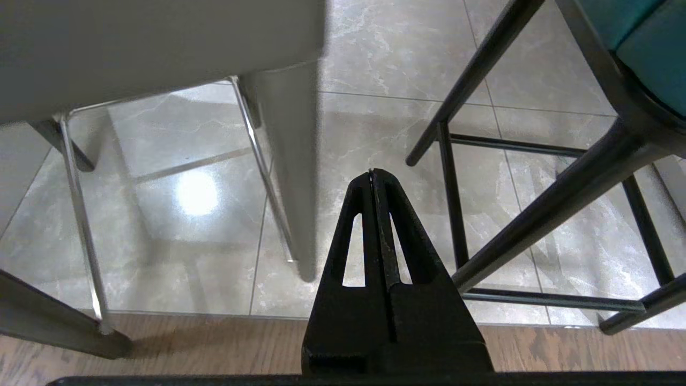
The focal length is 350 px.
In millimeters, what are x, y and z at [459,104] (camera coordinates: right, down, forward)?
(217, -167, 651)

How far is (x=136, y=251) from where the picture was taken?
0.696 meters

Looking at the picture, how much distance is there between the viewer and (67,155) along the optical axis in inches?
27.37

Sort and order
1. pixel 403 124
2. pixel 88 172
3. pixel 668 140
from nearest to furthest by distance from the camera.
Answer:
pixel 668 140
pixel 88 172
pixel 403 124

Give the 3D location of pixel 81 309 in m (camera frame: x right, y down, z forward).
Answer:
(-0.487, 0.213, 0.634)

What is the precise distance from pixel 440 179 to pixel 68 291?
0.816 metres

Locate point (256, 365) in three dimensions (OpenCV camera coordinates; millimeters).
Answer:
(-156, 307, 615)

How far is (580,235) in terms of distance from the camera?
812mm

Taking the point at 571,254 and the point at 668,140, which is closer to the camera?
the point at 668,140

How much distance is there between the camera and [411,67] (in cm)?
105.6

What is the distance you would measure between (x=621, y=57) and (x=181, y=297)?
722mm

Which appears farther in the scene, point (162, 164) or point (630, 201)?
point (162, 164)

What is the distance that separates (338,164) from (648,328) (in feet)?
2.450

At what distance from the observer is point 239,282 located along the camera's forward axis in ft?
2.248

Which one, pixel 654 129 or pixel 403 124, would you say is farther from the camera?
pixel 403 124

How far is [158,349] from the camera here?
0.612m

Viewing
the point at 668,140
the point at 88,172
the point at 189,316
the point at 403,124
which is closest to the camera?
the point at 668,140

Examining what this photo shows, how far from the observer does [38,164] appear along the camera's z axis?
749mm

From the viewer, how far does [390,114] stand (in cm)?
94.9

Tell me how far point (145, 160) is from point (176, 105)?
6.98 inches

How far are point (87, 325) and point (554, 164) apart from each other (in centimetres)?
105.4

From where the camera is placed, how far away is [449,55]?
3.620ft

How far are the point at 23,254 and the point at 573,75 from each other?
59.99 inches
